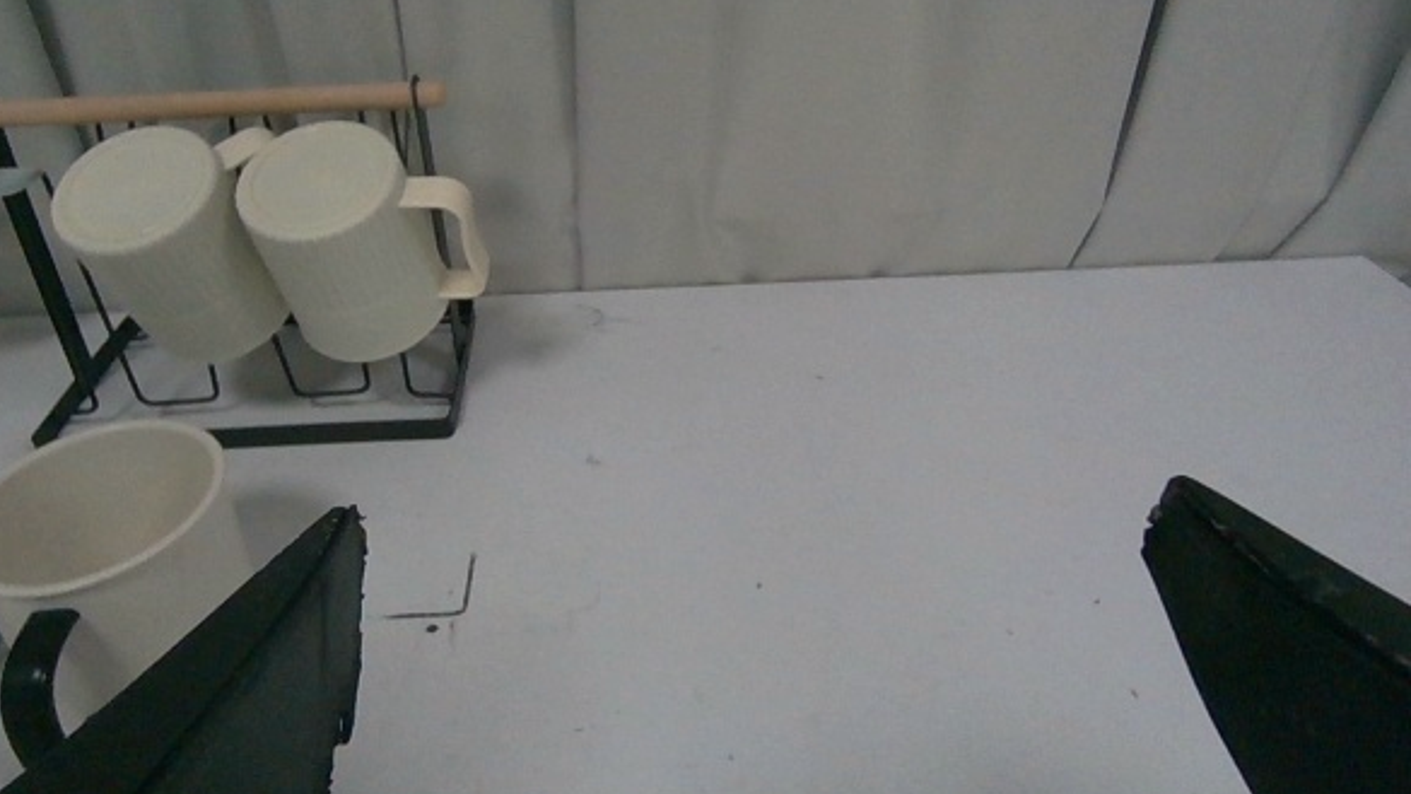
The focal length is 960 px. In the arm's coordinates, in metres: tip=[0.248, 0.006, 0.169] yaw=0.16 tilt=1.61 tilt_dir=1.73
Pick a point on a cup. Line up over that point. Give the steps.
Cup: pixel (112, 527)
Going straight down, the gripper lands: below the image
Error right in the image ≈ -0.241 m
Error up in the image ≈ 0.239 m
Image right, in the arm's axes = (cos(yaw), sin(yaw)) = (cos(0.16), sin(0.16)) = (0.987, 0.159)
Image up, in the arm's axes = (-sin(yaw), cos(yaw)) = (-0.159, 0.987)
Move = error right · image right + error up · image up = -0.241 · (0.987, 0.159) + 0.239 · (-0.159, 0.987) = (-0.276, 0.198) m
Target = tip + move = (0.248, 0.006) + (-0.276, 0.198) = (-0.028, 0.204) m
Length of the move = √((-0.276)² + 0.198²) = 0.340 m
Lined up before the move (within 0.02 m)? 0.340 ≥ 0.02, so no
